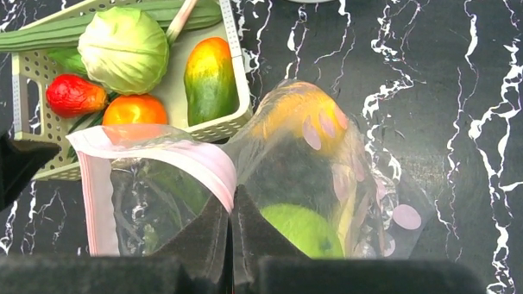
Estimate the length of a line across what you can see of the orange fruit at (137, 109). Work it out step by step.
Physical span ≈ 7.2 cm
Edge pixels: (105, 110), (163, 109)
Span in the image = √((163 − 105)² + (110 − 109)²) = 58 px
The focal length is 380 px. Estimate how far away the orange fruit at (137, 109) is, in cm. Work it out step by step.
Depth = focal length × physical span ÷ span in the image = 380 × 7.2 ÷ 58 = 47.2 cm
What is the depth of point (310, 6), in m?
0.467
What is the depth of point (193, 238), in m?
0.091
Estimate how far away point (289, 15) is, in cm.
47.3
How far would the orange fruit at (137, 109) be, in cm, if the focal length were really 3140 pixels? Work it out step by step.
Depth = focal length × physical span ÷ span in the image = 3140 × 7.2 ÷ 58 = 389.8 cm
